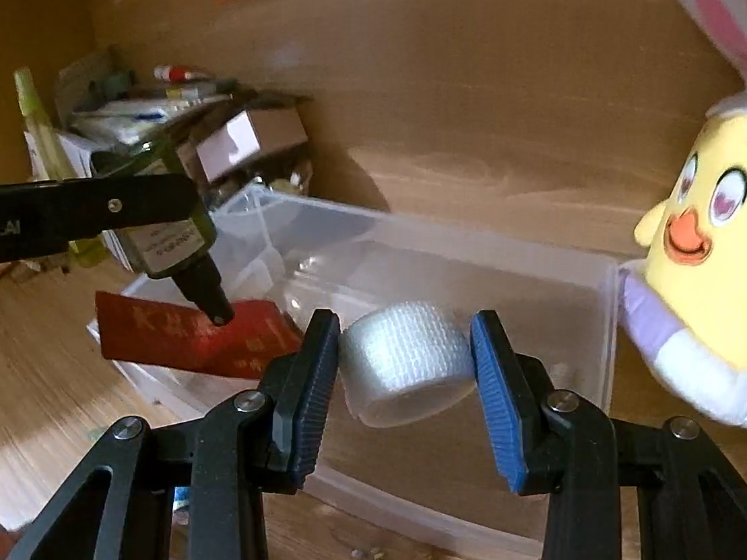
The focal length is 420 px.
The width of the white roll at <403, 358> is 4 centimetres.
Between the white roll at <403, 358> and the black cap at <201, 279>, the more distant from the lens is the black cap.
The depth at the yellow chick plush at <743, 288> is 14 centimetres.
Looking through the camera, the red packet at <137, 331> is about 18 centimetres away.
In the real scene, the red packet at <137, 331> and the white roll at <403, 358> are separated by 16 centimetres, point to point.
